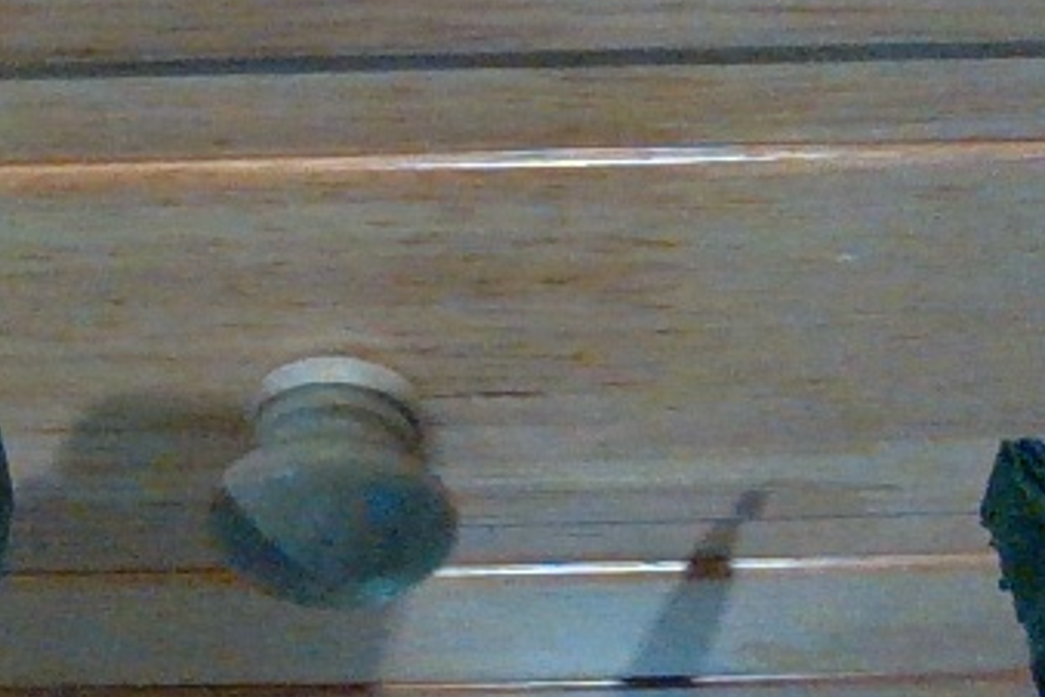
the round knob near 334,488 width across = 2.2 centimeters
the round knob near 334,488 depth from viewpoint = 11.7 centimeters
